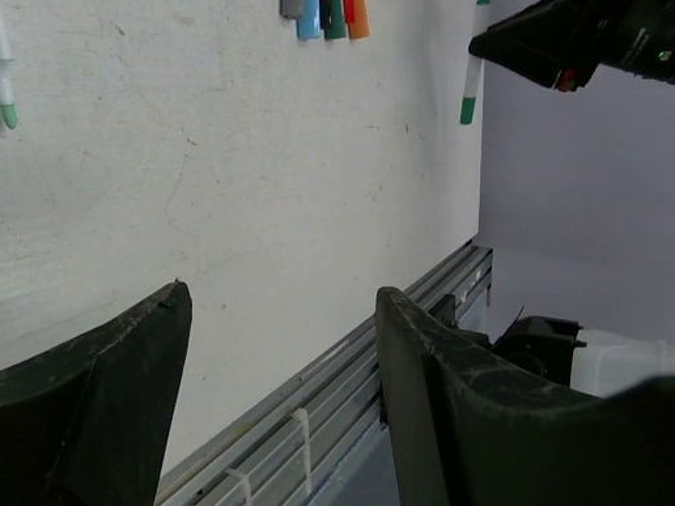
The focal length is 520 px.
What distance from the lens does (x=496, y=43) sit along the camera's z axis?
0.452m

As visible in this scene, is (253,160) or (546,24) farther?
(546,24)

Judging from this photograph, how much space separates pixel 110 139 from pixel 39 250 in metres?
0.051

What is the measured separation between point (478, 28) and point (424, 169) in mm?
142

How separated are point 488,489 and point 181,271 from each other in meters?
0.198

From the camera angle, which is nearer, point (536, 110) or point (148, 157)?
point (148, 157)

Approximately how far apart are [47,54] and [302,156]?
17.1 cm

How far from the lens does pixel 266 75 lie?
27.8 cm

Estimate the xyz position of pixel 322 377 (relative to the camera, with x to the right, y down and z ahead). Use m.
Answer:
(-0.012, 0.092, 0.385)

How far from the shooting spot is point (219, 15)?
0.241 meters

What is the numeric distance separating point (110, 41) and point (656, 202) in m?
0.698

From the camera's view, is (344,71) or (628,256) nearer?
(344,71)

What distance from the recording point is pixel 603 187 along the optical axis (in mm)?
704

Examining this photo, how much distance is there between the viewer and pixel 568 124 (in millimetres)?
700

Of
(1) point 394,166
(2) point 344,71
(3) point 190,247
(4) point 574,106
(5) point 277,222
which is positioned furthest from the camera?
(4) point 574,106

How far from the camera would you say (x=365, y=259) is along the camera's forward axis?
0.417 meters

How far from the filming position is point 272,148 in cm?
29.1

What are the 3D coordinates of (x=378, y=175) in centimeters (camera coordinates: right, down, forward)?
(3.3, -6.3, 42.3)

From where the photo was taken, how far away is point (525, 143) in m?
0.730

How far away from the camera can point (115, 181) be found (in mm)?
200

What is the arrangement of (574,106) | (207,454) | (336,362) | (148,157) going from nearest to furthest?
(148,157), (207,454), (336,362), (574,106)

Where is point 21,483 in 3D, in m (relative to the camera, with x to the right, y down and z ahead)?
(-0.038, 0.028, 0.060)

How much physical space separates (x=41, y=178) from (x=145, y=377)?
0.106 meters
